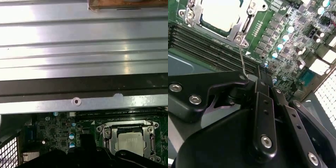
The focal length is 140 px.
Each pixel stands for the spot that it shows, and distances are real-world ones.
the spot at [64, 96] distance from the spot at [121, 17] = 23.5 cm.
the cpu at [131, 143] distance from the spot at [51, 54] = 20.1 cm.
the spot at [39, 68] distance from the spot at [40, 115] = 8.4 cm.
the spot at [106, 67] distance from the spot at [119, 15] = 9.7 cm.
